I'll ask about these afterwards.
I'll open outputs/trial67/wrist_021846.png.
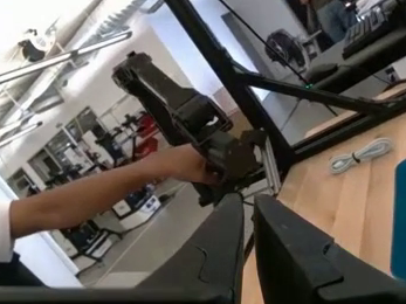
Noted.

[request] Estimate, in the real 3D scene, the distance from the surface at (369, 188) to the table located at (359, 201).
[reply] 0.03m
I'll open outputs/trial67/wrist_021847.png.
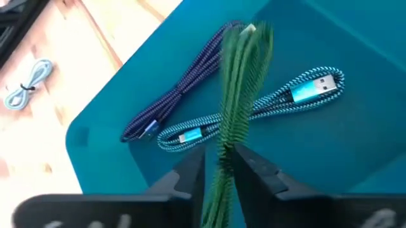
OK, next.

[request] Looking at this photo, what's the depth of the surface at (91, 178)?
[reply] 0.18m
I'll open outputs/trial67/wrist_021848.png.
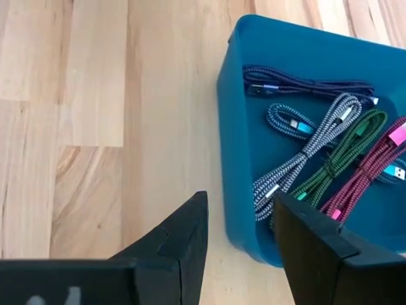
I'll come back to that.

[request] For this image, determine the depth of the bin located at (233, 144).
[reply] 0.21m
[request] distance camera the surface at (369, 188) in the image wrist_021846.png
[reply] 0.55m
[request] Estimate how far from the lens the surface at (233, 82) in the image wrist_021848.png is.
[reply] 0.21m
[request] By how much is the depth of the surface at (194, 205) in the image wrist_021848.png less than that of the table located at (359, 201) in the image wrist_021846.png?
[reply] 0.44m
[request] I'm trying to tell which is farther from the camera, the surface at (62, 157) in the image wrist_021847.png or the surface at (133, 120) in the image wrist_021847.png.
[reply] the surface at (62, 157) in the image wrist_021847.png
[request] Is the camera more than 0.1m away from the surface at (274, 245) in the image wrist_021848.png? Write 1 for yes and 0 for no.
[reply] 1
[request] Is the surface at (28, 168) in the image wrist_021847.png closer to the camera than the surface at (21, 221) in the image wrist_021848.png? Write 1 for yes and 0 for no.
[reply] 0
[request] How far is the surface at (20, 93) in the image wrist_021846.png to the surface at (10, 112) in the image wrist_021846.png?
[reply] 0.29m
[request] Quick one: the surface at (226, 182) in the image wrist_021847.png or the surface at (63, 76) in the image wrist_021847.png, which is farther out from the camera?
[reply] the surface at (63, 76) in the image wrist_021847.png
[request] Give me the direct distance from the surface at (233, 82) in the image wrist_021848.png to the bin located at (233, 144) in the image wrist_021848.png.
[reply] 0.05m
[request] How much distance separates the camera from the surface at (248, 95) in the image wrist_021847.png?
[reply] 0.12m
